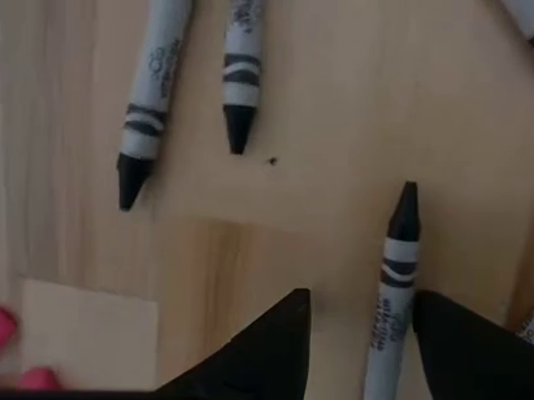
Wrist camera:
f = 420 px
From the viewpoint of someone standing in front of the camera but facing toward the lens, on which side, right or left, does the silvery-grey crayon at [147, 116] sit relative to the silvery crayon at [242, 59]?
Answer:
right
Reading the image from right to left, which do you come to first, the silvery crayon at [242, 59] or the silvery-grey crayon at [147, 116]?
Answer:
the silvery crayon
